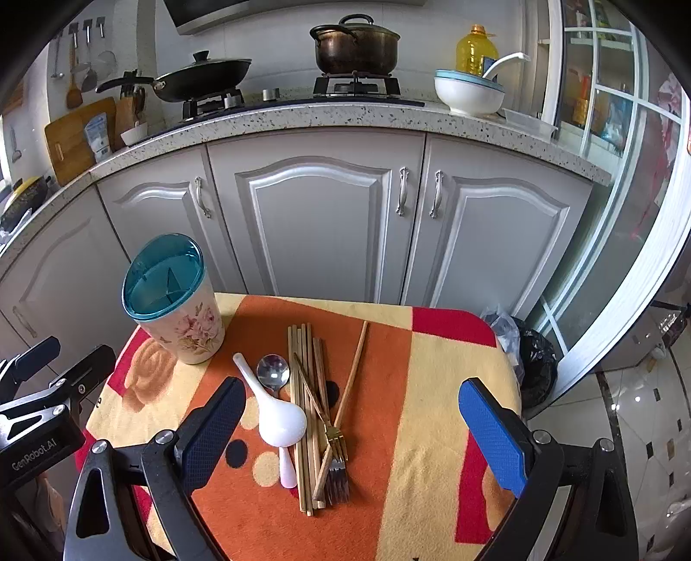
Q: how wide would u say the metal spoon at <272, 369> is
No need to be exact. Don't use digits.
A: four centimetres
Q: How far does the metal spoon at <272, 369> lie from the point of view of this shot? No need to be exact. Don't use digits.
A: thirty centimetres
Q: Depth check: which is nearer the camera, the bowl at <469, 94> or the white ceramic spoon at <281, 419>?
A: the white ceramic spoon
Q: How far off is the fork at <334, 437> from whoever took this picture? No need to be exact. Don't use digits.
A: twenty-five centimetres
